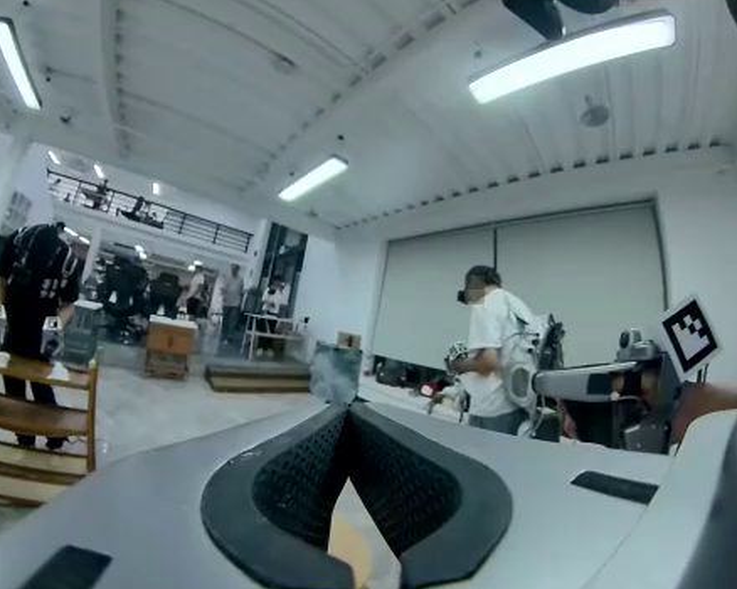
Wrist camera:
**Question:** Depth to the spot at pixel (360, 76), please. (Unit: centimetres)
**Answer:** 145.7 cm

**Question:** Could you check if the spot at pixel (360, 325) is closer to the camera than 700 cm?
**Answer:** yes

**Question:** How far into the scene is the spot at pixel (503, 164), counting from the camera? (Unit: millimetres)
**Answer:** 2198 mm

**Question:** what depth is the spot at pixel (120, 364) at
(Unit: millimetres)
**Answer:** 2334 mm

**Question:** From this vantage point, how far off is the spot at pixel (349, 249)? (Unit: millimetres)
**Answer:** 4342 mm

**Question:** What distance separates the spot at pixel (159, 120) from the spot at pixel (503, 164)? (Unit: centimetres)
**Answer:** 353.0 cm

